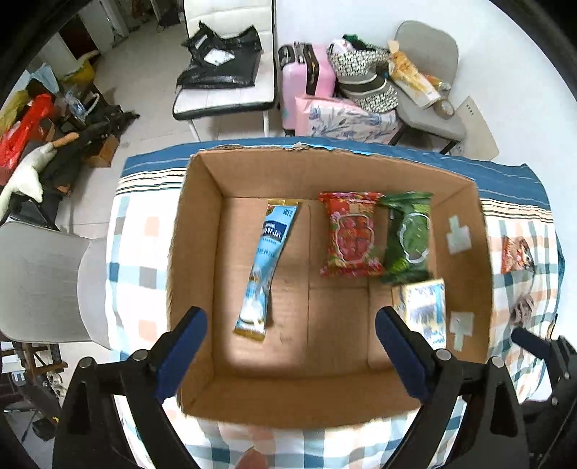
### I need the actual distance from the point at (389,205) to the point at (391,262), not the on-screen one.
Around 72 mm

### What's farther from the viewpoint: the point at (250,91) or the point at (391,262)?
The point at (250,91)

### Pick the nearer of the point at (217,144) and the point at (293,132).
The point at (217,144)

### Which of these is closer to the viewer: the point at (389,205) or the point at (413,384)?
The point at (413,384)

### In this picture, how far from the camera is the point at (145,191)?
Around 291 mm

